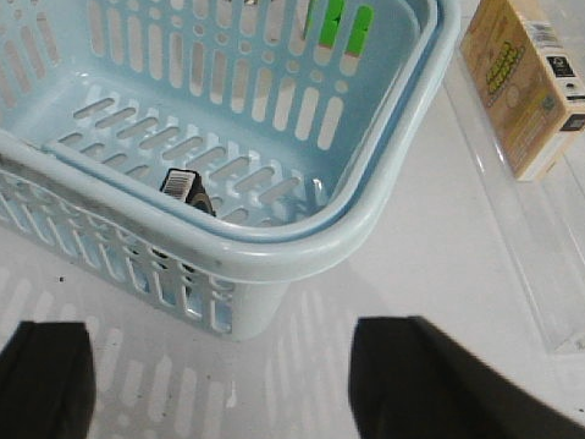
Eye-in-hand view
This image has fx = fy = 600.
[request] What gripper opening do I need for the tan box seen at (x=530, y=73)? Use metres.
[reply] Maybe 0.084 metres.
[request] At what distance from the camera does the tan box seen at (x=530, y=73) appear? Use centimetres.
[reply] Close to 45.8 centimetres.
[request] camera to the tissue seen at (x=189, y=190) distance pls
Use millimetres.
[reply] Depth: 400 millimetres.
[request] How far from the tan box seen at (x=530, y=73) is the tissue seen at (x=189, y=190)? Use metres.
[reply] ~0.277 metres
